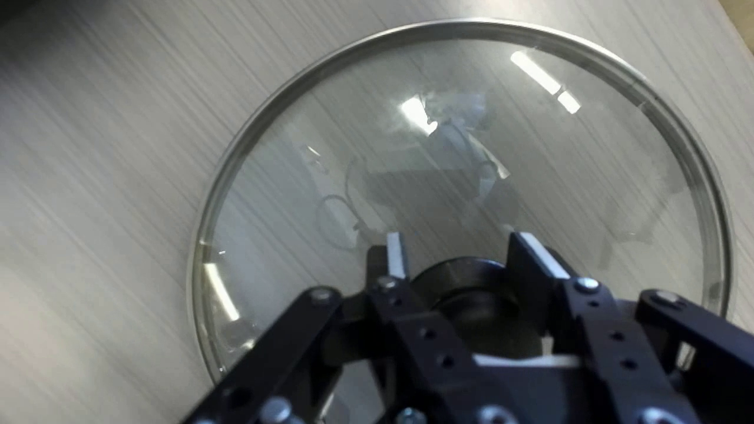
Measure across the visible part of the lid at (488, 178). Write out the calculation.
Physical size ≈ 23.1 cm
Opposite edges: (199, 216), (704, 151)
Apparent size = √((704 - 199)² + (216 - 151)²) = 509 px
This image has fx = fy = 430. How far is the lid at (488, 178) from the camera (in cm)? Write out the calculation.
Distance from the camera = focal length × physical size / apparent size = 430 × 23.1 / 509 = 19.5 cm
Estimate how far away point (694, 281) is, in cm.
20.4
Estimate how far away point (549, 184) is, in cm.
19.6
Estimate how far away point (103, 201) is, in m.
0.202
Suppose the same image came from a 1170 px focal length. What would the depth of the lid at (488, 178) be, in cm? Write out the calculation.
Distance from the camera = focal length × physical size / apparent size = 1170 × 23.1 / 509 = 53.1 cm
